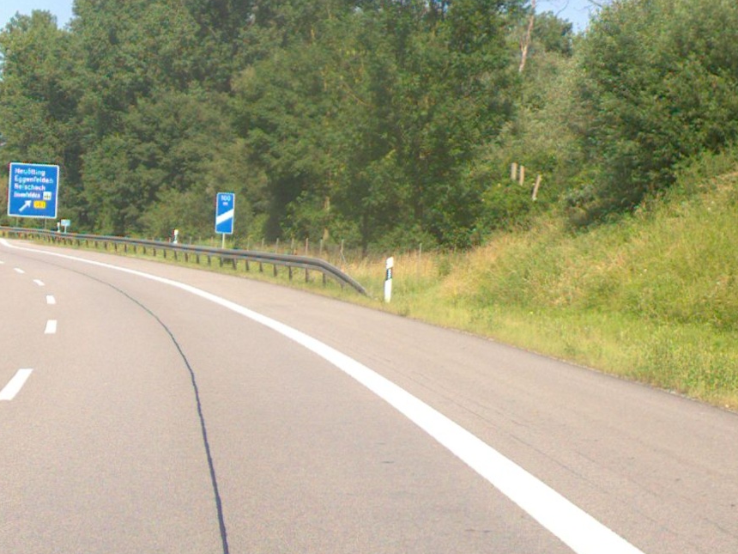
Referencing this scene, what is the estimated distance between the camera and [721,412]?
2471 centimetres

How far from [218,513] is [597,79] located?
1951 inches

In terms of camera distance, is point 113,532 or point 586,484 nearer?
point 113,532

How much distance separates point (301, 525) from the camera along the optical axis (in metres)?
15.3

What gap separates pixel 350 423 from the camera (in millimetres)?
23133

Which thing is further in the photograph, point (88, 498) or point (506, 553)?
point (88, 498)

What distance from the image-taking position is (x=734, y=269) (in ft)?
166

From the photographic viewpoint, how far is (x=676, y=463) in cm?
1920

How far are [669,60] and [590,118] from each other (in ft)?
9.05

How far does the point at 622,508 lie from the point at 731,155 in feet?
154

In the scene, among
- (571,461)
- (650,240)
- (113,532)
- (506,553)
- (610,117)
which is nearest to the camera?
(506,553)

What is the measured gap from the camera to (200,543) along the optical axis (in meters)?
14.3

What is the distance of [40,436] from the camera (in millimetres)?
21581

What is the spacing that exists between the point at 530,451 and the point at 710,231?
1427 inches

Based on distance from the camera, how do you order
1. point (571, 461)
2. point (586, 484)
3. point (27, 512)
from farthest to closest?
point (571, 461)
point (586, 484)
point (27, 512)

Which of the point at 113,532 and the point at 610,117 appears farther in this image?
the point at 610,117

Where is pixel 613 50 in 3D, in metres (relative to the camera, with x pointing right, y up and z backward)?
(5.26, 4.85, -63.59)

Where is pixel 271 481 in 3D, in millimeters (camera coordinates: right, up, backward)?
(-590, -1231, -17859)

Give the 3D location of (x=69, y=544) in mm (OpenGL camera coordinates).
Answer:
(-1458, -1293, -14278)

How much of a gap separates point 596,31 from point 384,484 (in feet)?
154

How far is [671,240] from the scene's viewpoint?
58.5m

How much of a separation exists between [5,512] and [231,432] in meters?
6.08

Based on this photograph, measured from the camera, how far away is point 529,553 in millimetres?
13927
